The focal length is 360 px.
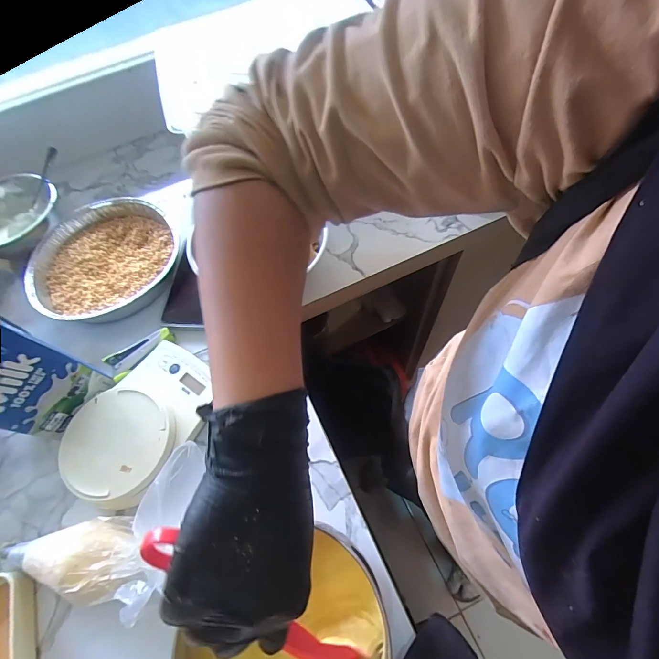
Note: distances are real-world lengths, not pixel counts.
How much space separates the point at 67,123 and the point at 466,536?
0.886 meters

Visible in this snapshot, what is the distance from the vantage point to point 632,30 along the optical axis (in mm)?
113

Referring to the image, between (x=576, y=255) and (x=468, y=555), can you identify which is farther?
(x=468, y=555)

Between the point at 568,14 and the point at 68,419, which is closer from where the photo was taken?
the point at 568,14

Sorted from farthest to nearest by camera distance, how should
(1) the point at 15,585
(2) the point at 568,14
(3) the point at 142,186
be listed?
(3) the point at 142,186, (1) the point at 15,585, (2) the point at 568,14

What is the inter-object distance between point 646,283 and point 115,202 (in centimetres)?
66.9

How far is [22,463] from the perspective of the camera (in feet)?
1.440

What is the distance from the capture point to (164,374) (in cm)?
45.7

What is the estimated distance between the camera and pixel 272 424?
7.26 inches

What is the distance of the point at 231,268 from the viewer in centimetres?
20.9

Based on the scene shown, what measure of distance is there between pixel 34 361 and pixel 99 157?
0.512m

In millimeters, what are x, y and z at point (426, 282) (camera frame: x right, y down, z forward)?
(233, -112, 856)

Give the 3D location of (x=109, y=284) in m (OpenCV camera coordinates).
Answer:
(-0.331, -0.067, 0.533)

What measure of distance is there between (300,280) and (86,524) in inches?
14.33

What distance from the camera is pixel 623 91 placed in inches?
4.76

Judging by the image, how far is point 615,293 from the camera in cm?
13.3

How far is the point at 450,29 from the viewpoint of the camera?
141 millimetres

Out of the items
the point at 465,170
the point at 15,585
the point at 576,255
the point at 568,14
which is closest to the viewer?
the point at 568,14

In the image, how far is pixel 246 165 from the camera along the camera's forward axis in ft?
0.663

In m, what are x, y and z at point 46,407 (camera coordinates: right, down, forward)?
(-0.317, 0.087, 0.398)

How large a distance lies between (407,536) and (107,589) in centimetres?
97.9

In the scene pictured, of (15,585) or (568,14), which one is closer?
(568,14)

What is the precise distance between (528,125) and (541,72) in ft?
0.056
